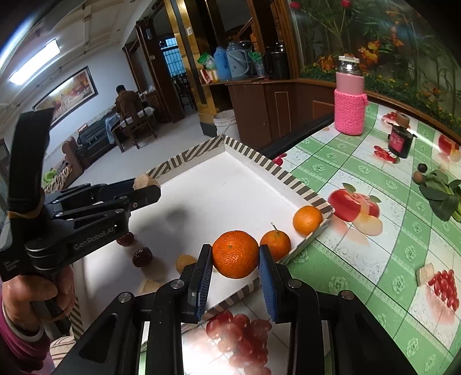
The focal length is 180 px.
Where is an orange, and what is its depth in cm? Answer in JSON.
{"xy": [236, 250], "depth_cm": 10.8}
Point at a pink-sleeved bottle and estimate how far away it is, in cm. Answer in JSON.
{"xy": [351, 100], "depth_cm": 26.3}
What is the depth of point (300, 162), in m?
0.287
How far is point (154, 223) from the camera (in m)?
0.235
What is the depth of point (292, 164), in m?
0.286
